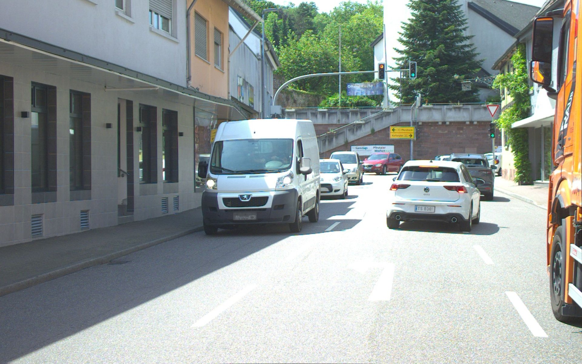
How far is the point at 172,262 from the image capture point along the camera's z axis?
16.1 metres

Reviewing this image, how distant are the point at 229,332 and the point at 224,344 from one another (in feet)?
2.07

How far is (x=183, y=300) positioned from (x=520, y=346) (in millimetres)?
4316

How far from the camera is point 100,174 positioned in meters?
21.6

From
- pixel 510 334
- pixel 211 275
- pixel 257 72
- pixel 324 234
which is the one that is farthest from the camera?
pixel 257 72

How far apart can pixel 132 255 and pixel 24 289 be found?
447 centimetres

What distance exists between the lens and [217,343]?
8748mm

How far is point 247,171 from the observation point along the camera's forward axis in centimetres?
2190

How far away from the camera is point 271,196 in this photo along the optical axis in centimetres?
2141

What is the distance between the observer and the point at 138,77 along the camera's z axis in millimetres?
20145

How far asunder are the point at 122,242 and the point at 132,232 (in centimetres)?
194

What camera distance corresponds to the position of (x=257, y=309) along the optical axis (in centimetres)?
1065

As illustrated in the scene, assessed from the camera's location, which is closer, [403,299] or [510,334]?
[510,334]

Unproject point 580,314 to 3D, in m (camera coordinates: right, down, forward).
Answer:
(2.57, 1.19, 9.18)

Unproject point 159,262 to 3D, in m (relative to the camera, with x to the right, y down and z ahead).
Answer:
(-2.04, 1.31, 16.31)

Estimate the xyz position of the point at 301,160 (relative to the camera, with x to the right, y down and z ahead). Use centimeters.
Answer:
(27, -40, 2315)

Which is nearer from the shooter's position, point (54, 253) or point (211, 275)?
point (211, 275)

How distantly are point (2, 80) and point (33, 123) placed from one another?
3.04 feet

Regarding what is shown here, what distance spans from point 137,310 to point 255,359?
11.1 ft

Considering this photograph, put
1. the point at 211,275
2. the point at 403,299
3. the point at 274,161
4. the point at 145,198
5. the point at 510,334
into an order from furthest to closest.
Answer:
1. the point at 145,198
2. the point at 274,161
3. the point at 211,275
4. the point at 403,299
5. the point at 510,334

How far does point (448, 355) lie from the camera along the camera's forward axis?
805cm

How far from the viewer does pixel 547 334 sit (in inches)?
360

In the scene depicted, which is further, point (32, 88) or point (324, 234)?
point (324, 234)
